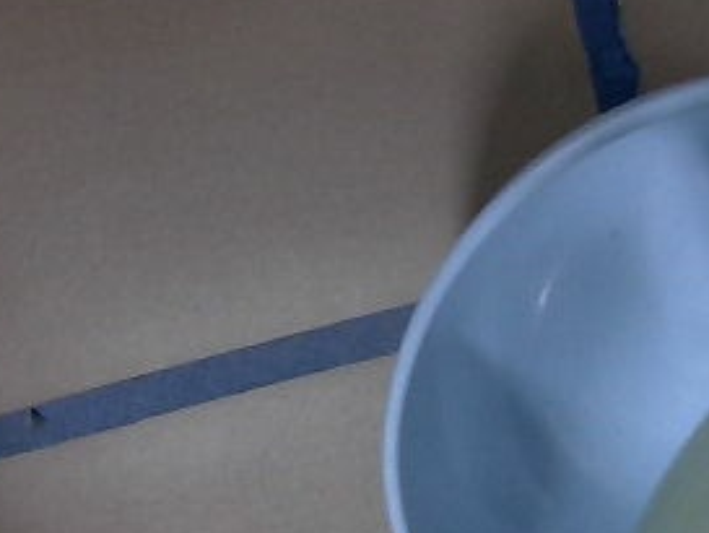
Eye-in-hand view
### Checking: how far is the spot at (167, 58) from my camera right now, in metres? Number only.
0.241

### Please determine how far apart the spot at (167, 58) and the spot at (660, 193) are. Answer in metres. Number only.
0.100

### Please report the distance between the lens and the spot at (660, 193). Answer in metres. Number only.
0.233

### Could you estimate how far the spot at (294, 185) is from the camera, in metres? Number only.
0.248

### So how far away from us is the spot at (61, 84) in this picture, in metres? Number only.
0.246

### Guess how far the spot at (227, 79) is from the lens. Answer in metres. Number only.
0.242

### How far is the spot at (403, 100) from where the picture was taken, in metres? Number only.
0.240

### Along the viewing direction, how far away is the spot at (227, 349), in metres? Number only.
0.263

